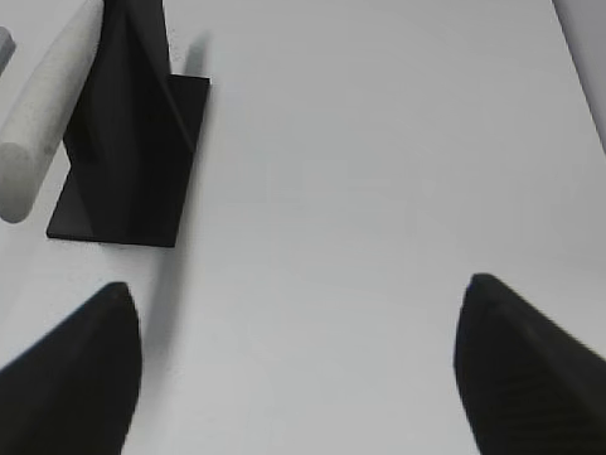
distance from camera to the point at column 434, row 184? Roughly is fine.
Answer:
Around 44 centimetres
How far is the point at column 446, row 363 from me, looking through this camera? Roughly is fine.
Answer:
Around 36 centimetres
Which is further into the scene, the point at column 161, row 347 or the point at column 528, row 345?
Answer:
The point at column 161, row 347
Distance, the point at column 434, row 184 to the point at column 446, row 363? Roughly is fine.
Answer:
Around 13 centimetres
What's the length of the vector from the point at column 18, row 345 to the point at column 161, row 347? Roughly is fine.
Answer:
Around 8 centimetres
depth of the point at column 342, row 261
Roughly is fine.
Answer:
Around 40 centimetres
